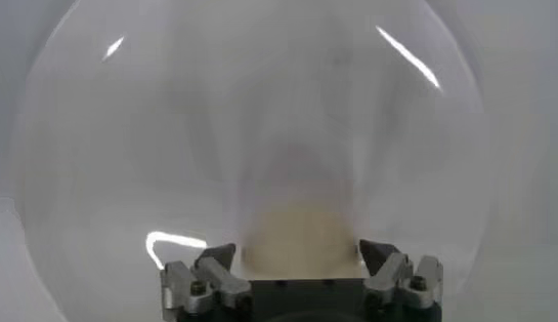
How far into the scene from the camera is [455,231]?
242 mm

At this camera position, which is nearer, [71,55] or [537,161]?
[71,55]

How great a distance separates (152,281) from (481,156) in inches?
10.18

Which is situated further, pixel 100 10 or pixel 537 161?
pixel 537 161

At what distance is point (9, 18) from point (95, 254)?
174mm

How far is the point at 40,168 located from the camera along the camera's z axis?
230mm

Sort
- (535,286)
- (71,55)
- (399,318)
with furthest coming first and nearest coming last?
(535,286) → (71,55) → (399,318)

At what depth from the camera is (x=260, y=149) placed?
9.54 inches

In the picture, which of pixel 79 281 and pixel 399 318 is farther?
pixel 79 281

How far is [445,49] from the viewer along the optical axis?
0.813 ft

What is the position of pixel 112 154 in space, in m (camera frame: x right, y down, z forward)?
(-0.115, -0.004, 0.236)

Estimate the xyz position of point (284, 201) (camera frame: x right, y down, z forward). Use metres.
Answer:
(0.004, 0.030, 0.250)

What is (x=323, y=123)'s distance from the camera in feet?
0.80

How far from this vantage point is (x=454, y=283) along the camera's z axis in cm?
24.6

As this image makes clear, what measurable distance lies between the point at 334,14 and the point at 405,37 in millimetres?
54

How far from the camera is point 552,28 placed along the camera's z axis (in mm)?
266

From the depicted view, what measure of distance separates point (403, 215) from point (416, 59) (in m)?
0.11

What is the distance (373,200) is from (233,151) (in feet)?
0.35

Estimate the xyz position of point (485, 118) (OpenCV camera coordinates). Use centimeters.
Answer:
(16.1, -3.3, 25.7)

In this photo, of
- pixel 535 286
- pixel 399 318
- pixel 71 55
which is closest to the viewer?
pixel 399 318

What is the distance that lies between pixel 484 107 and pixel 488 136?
0.02 metres

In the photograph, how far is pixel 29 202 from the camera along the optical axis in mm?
237

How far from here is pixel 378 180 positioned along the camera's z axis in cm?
24.6
